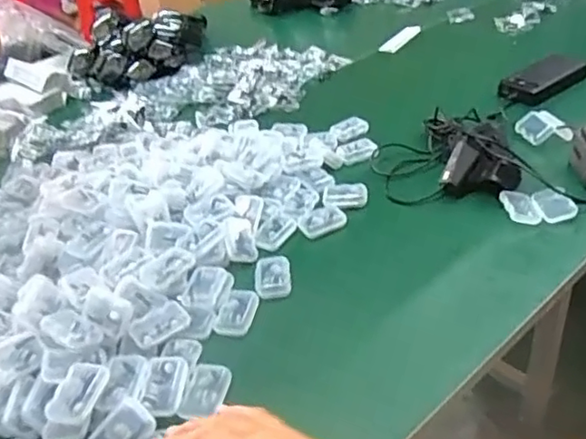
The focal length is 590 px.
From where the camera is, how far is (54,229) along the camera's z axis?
2.291ft

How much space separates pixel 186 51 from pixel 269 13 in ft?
0.915

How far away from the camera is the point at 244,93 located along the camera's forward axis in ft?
3.296

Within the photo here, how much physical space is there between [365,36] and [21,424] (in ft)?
3.891

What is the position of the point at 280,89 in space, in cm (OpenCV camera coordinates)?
(-2.1, -22.3, 101.6)

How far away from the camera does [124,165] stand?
78.1cm

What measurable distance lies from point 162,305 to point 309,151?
32.6 centimetres

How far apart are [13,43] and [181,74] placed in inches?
66.95

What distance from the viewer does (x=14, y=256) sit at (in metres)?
0.678

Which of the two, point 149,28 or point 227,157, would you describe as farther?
point 149,28

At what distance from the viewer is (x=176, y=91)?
1.065m

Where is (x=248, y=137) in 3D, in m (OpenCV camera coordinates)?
(-0.063, -0.115, 0.827)

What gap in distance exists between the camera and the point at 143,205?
66.7 centimetres

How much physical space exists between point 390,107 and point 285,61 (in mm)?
214

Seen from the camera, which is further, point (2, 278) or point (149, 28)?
point (149, 28)

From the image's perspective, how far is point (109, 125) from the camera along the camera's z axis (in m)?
0.940

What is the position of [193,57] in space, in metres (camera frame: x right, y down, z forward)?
(-0.206, -0.335, 1.227)

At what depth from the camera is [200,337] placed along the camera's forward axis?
582 millimetres

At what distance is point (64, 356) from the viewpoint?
54.3 cm

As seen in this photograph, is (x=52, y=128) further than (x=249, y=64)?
No

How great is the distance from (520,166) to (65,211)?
540mm

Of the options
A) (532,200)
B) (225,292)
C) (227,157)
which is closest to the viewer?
(225,292)

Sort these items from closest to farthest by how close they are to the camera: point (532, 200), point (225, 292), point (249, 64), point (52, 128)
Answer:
point (225, 292), point (532, 200), point (52, 128), point (249, 64)
